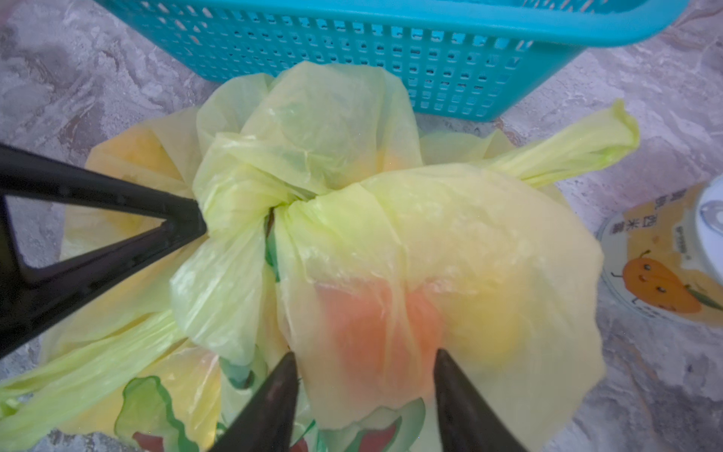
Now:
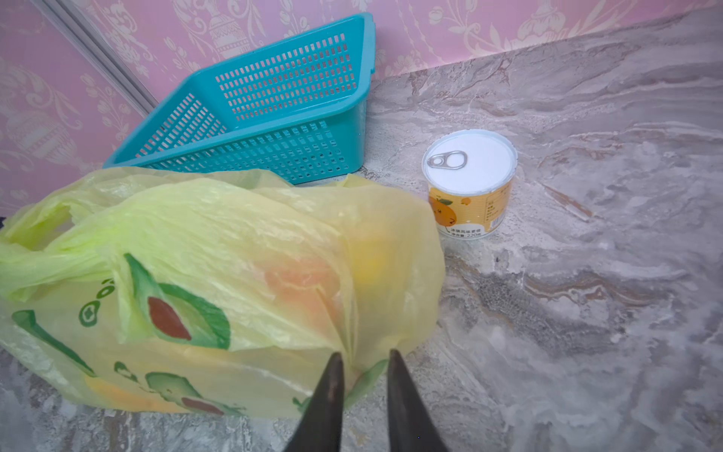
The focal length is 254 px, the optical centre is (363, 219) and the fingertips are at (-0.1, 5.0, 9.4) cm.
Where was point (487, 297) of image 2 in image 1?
[662, 420]
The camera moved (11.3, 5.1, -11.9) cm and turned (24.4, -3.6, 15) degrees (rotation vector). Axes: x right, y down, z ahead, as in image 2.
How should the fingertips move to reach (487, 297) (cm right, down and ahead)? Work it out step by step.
Match in image 1: (662, 420)
Lens distortion: small
Corrected for the turn = (662, 420) rotated by (-24.4, 3.6, -15) degrees = (1000, 566)
Parallax in x = 1000 − 487 = 513 px
Pixels from centre = 1000 − 363 = 637 px
Depth = (focal length × move right − pixels from centre × move ahead) ÷ parallax = (254 × 11.3 − 637 × (-11.9)) ÷ 513 = (2870.2 − (-7580.3)) ÷ 513 = 10450.5 ÷ 513 = 20.4 cm
Right of the camera ≈ 9.9 cm
Down from the camera ≈ 5.8 cm
Offset = (right, down, depth) − fingertips = (9.9, 5.8, 20.4) − (-0.1, 5.0, 9.4) = (10.0, 0.8, 11.0) cm
Between the fingers? no
